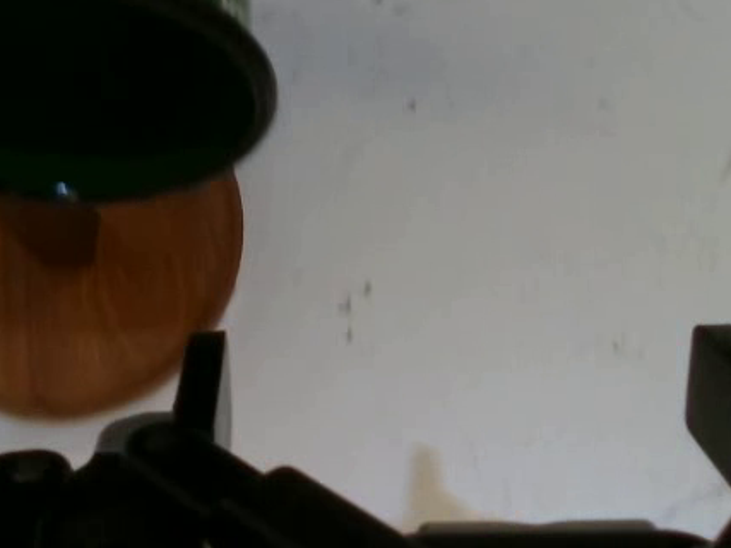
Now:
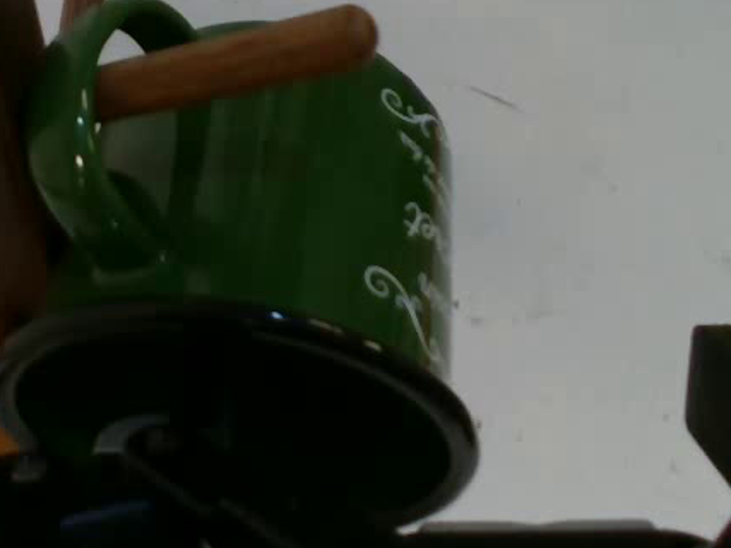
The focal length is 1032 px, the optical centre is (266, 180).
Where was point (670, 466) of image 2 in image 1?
[601, 108]
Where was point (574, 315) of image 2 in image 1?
out of view
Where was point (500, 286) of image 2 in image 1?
out of view
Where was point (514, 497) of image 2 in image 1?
[456, 165]
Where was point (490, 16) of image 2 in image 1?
out of view
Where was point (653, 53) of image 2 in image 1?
out of view
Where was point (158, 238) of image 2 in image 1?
out of view
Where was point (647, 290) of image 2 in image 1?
out of view
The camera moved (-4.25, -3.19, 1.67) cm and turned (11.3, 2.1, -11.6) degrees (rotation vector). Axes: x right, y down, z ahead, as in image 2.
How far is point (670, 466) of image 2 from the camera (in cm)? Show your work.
In image 1: (601, 108)
Lens distortion: small
With the camera's turn undone = (601, 108) rotated by (-11.3, -2.1, 11.6) degrees = (551, 376)
Disparity in x = 551 − 670 = -119 px
Pixels from centre = 551 − 266 = 285 px
Depth = (focal length × move right − pixels from centre × move ahead) ÷ disparity = (1032 × (-4.25) − 285 × 1.67) ÷ (-119) = (-4386 − 475.95) ÷ (-119) = -4861.95 ÷ (-119) = 40.9 cm
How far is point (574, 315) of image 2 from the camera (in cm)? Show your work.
In image 1: out of view, so can't triangulate
Depth ≈ 45.4 cm
